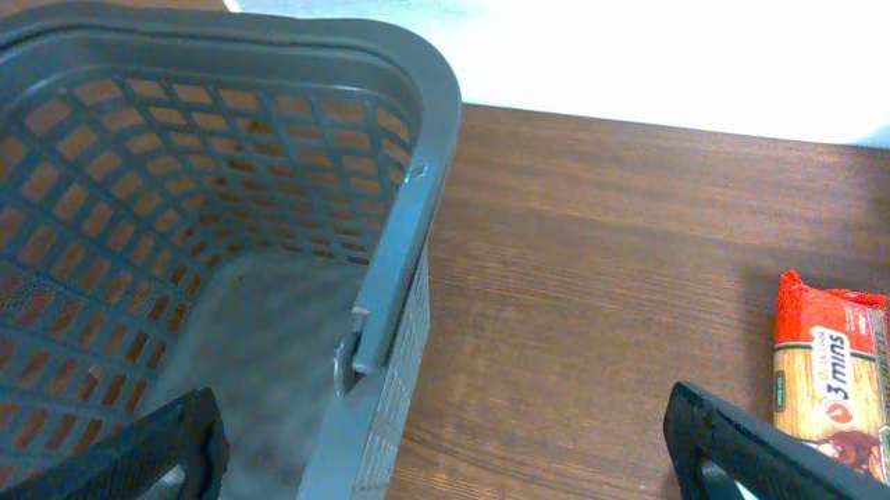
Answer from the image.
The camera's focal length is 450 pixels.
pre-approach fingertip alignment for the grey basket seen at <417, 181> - 1.1 cm to the left; 1.7 cm up
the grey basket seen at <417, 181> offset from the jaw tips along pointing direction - 10.7 cm
